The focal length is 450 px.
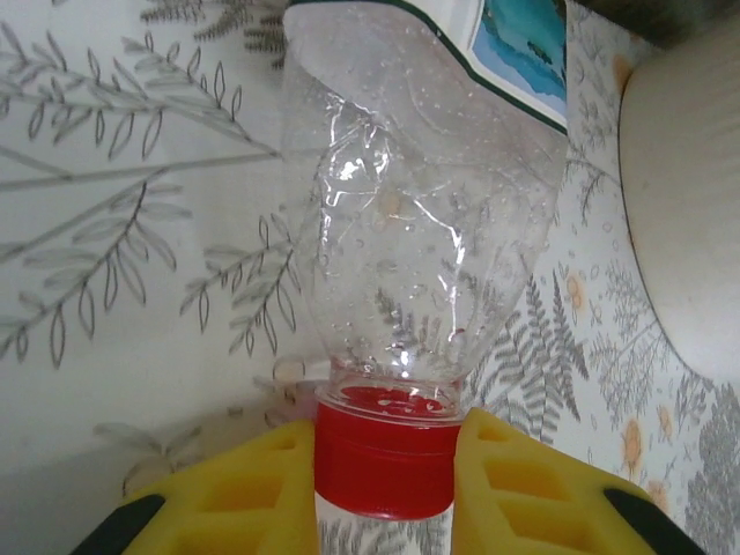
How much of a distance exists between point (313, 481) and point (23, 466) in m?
0.046

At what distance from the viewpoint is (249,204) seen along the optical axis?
10.2 centimetres

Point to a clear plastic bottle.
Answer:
[428,231]

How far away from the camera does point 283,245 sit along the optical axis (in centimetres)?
10.6

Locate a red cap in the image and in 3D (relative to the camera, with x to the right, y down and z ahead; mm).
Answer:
(385, 457), at (2, 32, 80)

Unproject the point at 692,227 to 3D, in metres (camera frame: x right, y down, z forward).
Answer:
(0.157, -0.025, 0.220)

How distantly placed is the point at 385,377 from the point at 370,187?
0.128 feet

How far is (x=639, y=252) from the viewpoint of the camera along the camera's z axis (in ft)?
0.793

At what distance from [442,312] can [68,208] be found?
0.241 feet

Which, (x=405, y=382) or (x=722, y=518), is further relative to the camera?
(x=722, y=518)

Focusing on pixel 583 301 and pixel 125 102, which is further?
pixel 583 301

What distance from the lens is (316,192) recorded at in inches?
3.79

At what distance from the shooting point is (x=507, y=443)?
78 millimetres

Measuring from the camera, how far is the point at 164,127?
92 mm

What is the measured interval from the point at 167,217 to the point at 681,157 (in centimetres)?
24.0

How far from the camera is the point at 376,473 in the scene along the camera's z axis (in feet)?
0.262

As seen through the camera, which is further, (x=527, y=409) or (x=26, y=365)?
(x=527, y=409)

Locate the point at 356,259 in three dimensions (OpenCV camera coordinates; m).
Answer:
(-0.004, -0.004, 0.094)

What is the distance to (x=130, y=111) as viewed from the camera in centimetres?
8.8
